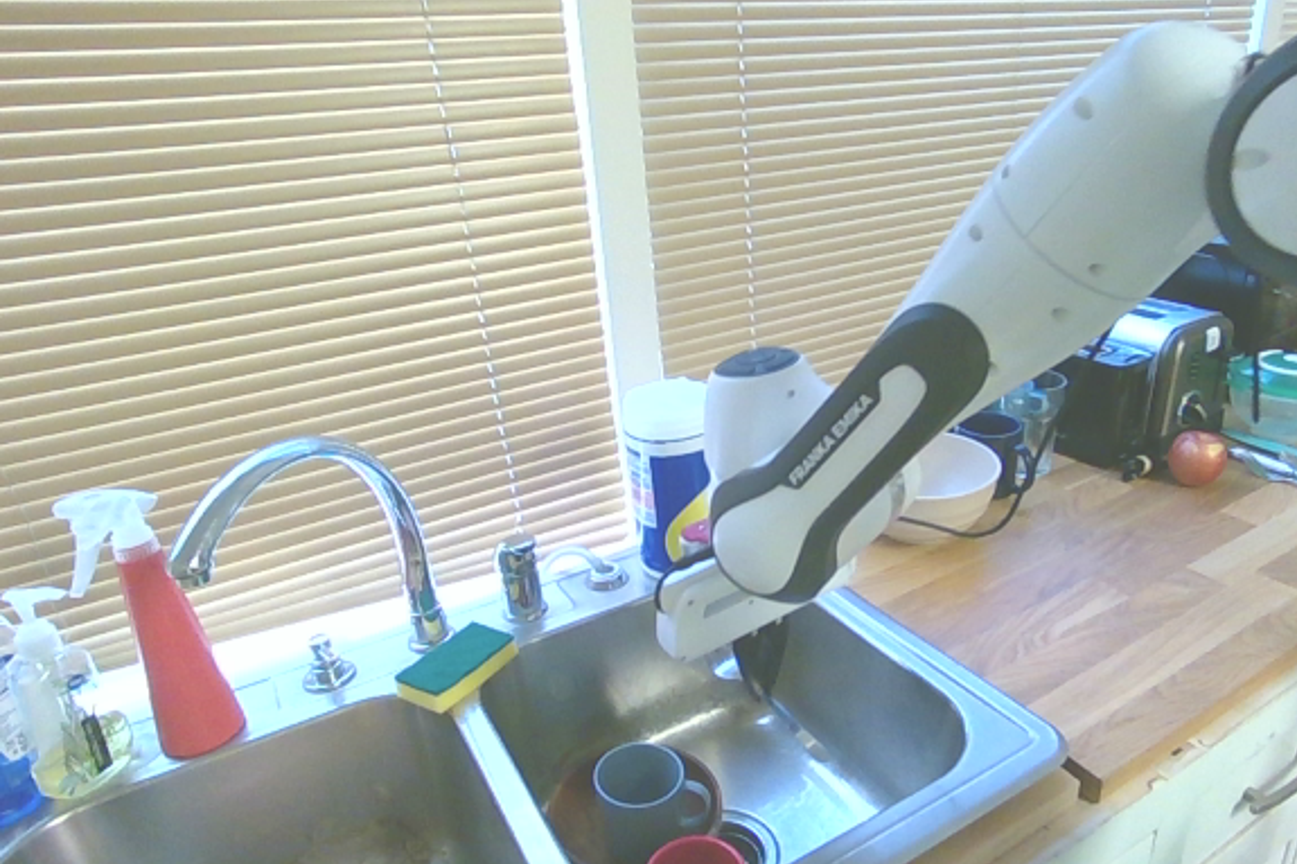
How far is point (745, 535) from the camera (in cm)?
58.2
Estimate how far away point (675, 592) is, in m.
0.729
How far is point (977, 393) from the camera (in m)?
0.487
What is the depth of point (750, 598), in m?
0.769
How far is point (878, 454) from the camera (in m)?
0.513
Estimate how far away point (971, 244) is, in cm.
48.0
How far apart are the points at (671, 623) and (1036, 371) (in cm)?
37.8
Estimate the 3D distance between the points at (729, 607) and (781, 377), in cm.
21.7
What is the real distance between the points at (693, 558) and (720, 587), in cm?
3.6
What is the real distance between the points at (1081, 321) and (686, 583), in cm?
38.5
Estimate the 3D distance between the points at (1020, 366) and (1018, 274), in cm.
5.2
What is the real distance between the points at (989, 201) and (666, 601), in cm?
41.1
